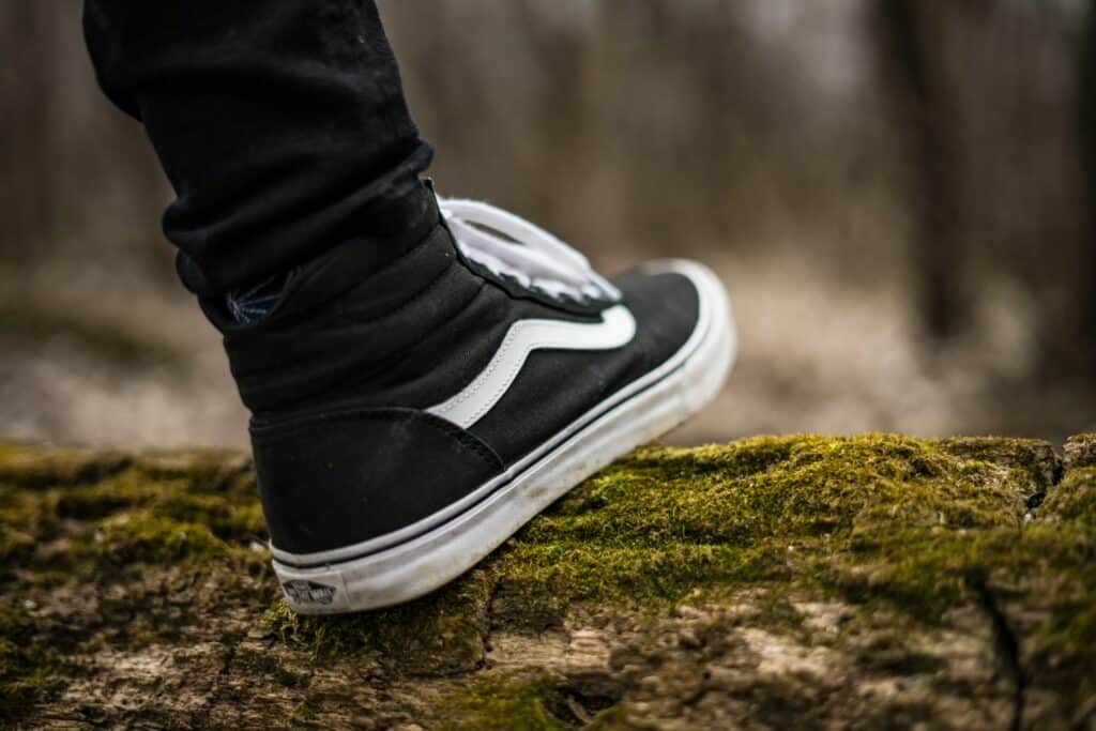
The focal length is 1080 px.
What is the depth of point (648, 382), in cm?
64.4
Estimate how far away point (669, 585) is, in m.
0.51
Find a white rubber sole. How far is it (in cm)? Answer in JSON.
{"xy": [526, 481], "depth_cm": 55.9}
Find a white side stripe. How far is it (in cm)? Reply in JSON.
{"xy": [521, 349], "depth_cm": 56.7}
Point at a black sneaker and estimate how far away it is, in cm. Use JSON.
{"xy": [454, 397], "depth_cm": 53.2}
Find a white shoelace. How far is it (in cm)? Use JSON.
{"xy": [522, 252], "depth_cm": 61.4}
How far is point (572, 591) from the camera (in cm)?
52.6
